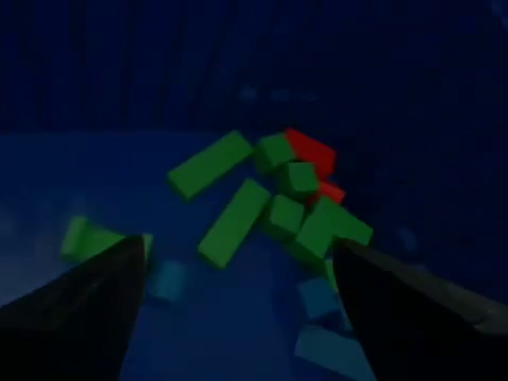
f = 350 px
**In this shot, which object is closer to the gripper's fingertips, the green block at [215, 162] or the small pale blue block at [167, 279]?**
the small pale blue block

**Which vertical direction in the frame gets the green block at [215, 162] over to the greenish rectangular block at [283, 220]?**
down

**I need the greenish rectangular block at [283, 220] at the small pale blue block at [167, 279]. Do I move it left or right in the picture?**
left

